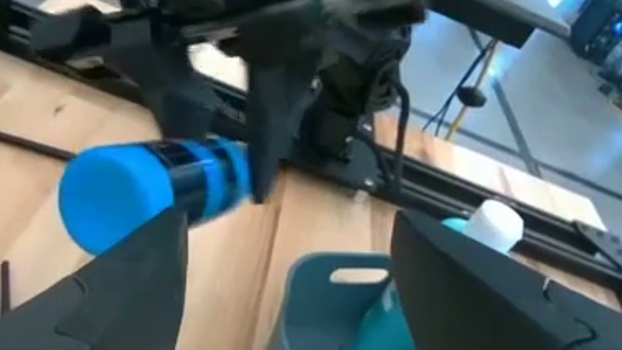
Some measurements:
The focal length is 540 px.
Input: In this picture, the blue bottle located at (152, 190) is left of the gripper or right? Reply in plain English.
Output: In this image, the blue bottle located at (152, 190) sits on the gripper's left.
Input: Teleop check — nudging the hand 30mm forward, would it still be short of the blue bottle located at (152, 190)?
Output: yes
